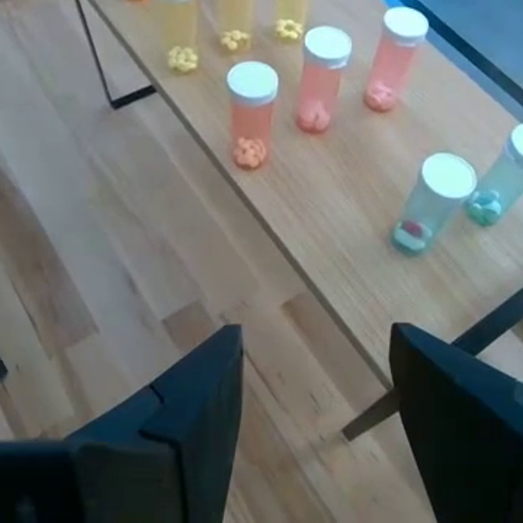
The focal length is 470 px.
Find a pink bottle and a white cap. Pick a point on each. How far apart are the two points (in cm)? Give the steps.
Pink bottle: at (404, 21), depth: about 27.0 cm
White cap: at (326, 42), depth: about 25.8 cm
Gap in the image plane: about 5.0 cm
Depth gap = 27.0 - 25.8 = 1.2 cm
Straight-line distance = sqrt(gap in the image plane^2 + depth gap^2) = sqrt(5.0^2 + 1.2^2) = 5.1 cm
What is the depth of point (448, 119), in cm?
32.6
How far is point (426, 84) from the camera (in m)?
0.340
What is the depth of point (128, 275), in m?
0.411
